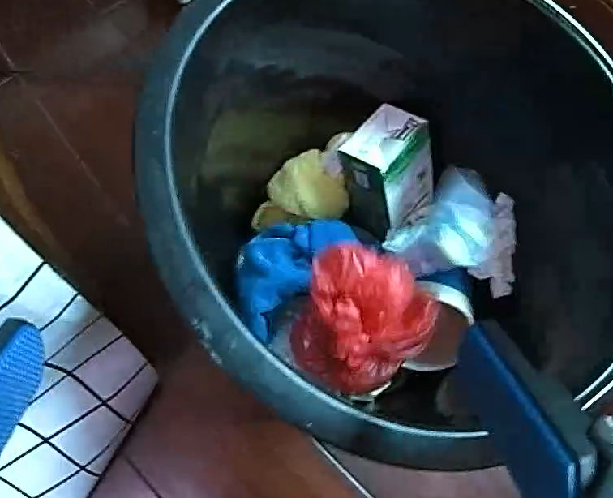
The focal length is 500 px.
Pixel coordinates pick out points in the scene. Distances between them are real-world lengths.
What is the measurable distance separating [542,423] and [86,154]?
437mm

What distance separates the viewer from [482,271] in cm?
30.5

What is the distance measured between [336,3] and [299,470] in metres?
0.328

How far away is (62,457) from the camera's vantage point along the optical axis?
27.1 centimetres

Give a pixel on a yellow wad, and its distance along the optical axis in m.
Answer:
[302, 190], 0.346 m

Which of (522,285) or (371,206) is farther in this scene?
(371,206)

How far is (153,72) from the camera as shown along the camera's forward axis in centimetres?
17.4

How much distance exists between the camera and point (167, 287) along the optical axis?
0.149 meters

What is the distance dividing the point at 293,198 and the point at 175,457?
218mm

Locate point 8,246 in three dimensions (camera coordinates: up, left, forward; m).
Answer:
(-0.001, 0.083, 0.121)

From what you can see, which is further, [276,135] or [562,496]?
[276,135]

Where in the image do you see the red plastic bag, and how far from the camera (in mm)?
(362,315), 271 mm

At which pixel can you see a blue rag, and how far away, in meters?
[273, 267], 0.317 meters

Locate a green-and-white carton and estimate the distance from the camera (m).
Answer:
(391, 169), 0.304 m

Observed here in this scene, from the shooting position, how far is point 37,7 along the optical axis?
0.471 metres

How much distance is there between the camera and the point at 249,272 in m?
0.325

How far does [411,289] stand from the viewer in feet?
0.916

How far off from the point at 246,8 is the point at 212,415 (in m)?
0.292

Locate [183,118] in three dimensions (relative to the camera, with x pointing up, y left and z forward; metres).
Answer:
(0.052, 0.049, 0.191)

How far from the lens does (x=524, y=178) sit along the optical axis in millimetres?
298

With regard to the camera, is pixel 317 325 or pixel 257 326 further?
pixel 257 326

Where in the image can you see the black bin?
(172,133)
